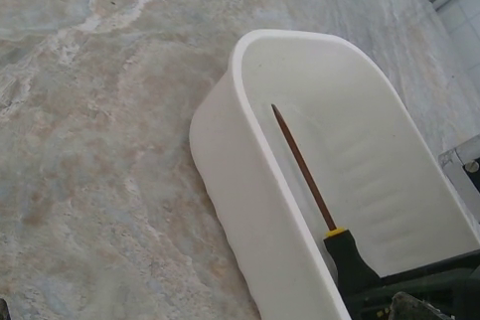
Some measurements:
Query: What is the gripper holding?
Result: nothing that can be seen
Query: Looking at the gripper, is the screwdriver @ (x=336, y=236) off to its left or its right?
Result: right
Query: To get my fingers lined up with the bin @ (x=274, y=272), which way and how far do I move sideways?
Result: right: 38 millimetres
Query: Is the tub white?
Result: Yes, the tub is white.
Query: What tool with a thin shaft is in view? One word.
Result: Screwdriver
